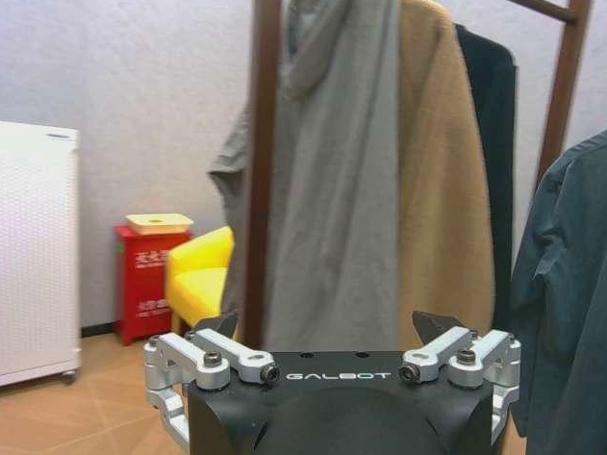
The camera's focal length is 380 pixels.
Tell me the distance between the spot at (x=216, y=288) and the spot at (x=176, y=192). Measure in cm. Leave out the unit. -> 71.4
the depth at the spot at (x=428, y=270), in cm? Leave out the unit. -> 41.7
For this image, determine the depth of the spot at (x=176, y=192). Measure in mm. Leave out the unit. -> 2170
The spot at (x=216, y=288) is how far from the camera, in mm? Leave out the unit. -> 1749
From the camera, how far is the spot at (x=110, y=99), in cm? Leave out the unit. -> 188.0
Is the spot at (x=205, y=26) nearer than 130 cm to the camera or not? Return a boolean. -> false
